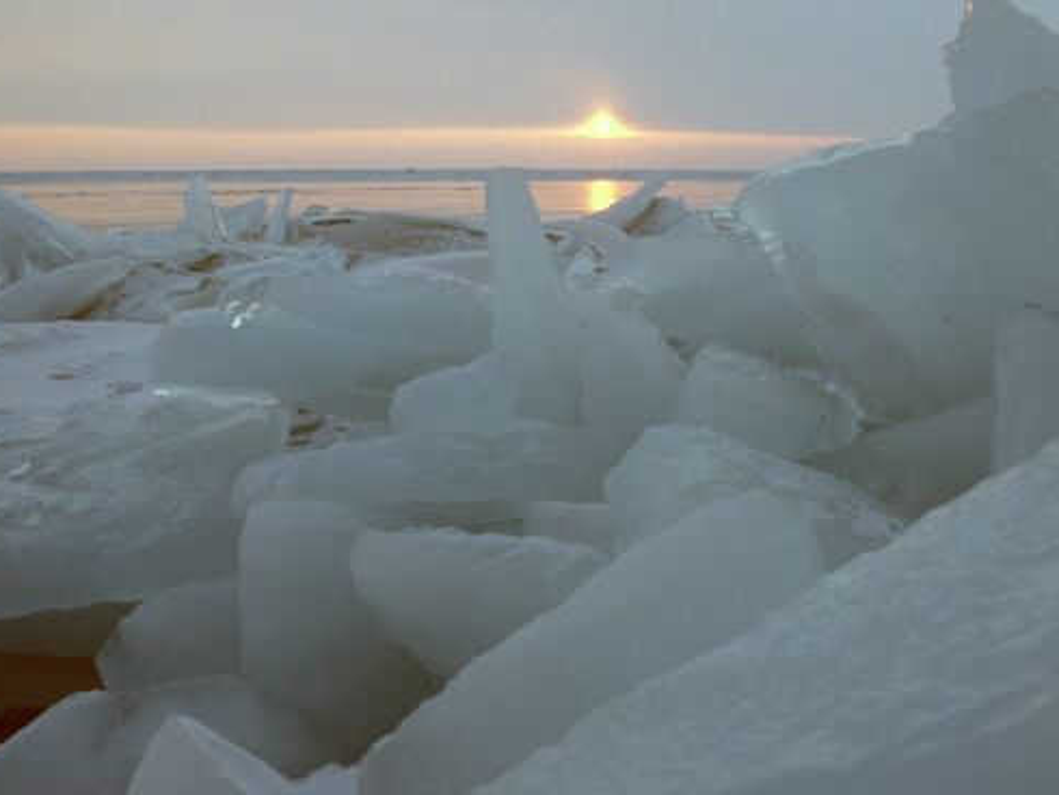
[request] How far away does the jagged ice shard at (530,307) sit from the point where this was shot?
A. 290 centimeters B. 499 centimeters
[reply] A
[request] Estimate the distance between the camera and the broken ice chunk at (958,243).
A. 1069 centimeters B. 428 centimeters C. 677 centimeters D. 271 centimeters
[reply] D
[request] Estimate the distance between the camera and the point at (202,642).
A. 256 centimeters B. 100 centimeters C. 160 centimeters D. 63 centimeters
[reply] A
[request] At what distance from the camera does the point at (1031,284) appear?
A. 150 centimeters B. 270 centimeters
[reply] B
